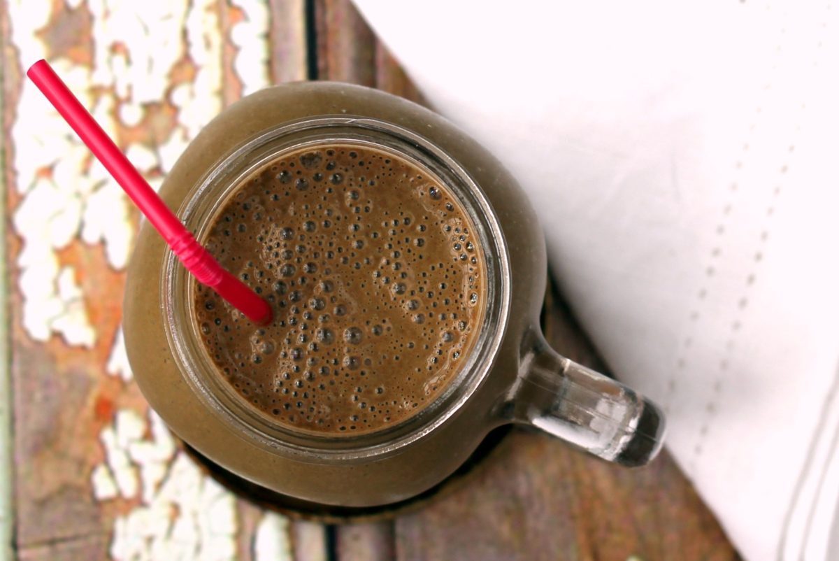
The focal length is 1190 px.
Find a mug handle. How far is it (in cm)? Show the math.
Pixel: (584, 406)
Edges: (520, 371), (659, 448)
Apparent size = sqrt((659 - 520)^2 + (448 - 371)^2) = 159 px
True size ≈ 3.4 cm
Depth = focal length * true size / apparent size = 1190 * 3.4 / 159 = 25.4 cm
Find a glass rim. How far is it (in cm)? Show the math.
Pixel: (215, 198)
Edges: (256, 443), (410, 130)
Apparent size = sqrt((410 - 256)^2 + (443 - 130)^2) = 349 px
True size ≈ 7.1 cm
Depth = focal length * true size / apparent size = 1190 * 7.1 / 349 = 24.2 cm
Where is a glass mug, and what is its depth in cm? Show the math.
Pixel: (463, 401)
Edges: (144, 225), (656, 448)
Apparent size = sqrt((656 - 144)^2 + (448 - 225)^2) = 558 px
True size ≈ 11.8 cm
Depth = focal length * true size / apparent size = 1190 * 11.8 / 558 = 25.2 cm
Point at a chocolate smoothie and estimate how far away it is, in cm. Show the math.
Pixel: (344, 289)
Edges: (321, 434), (366, 146)
Apparent size = sqrt((366 - 321)^2 + (434 - 146)^2) = 291 px
True size ≈ 6.0 cm
Depth = focal length * true size / apparent size = 1190 * 6.0 / 291 = 24.5 cm
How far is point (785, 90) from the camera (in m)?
0.29
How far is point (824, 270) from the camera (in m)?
0.29
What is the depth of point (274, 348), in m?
0.24
